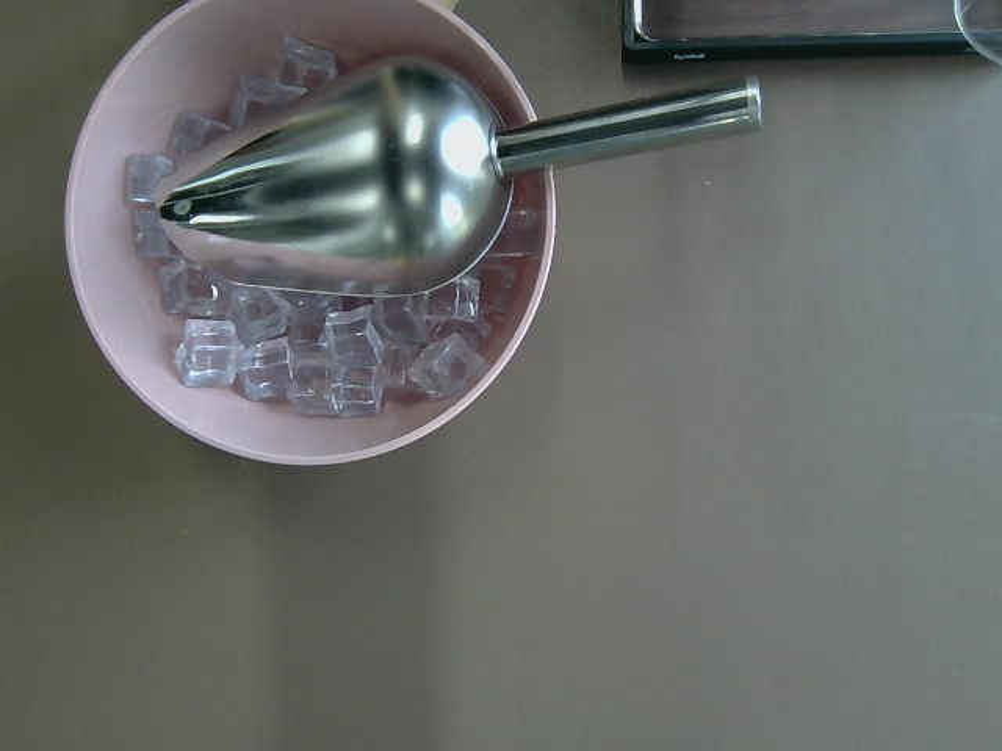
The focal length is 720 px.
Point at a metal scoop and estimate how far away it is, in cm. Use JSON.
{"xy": [370, 188], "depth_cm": 27.7}
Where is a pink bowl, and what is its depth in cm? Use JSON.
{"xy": [185, 63], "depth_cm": 31.3}
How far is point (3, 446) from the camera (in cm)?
39.8
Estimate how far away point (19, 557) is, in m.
0.40
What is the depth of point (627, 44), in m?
0.37
